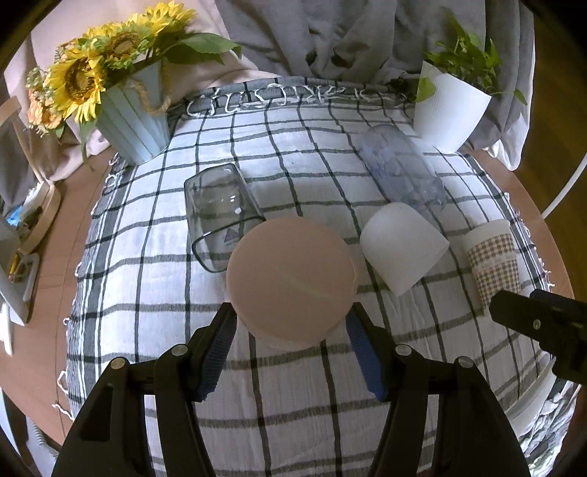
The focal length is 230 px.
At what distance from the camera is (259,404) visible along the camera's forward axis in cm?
15.0

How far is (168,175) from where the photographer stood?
284 millimetres

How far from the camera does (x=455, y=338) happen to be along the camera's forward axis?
16.9 cm

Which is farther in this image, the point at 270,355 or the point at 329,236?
the point at 270,355

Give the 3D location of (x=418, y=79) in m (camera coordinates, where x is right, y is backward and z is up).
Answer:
(0.299, -0.353, 0.400)

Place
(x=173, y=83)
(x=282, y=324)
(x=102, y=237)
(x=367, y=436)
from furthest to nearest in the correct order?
1. (x=173, y=83)
2. (x=102, y=237)
3. (x=367, y=436)
4. (x=282, y=324)

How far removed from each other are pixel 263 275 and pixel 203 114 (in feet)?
1.417

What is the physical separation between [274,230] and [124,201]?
29.8 cm

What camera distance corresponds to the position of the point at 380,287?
20.0 cm

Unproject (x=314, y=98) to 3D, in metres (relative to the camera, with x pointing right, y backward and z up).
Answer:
(0.046, -0.378, 0.302)

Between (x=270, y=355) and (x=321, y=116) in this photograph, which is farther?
(x=321, y=116)

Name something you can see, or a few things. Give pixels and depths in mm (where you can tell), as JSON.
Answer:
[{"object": "pink cup", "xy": [292, 279], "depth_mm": 87}, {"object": "sunflower pot", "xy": [132, 117], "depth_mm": 225}, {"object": "square clear glass", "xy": [217, 217]}]

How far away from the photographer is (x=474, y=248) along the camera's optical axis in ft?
0.591

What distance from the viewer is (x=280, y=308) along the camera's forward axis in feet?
0.270

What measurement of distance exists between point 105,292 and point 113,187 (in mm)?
196

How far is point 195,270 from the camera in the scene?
210 mm

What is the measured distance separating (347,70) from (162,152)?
0.394 meters

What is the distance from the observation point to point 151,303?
7.50 inches
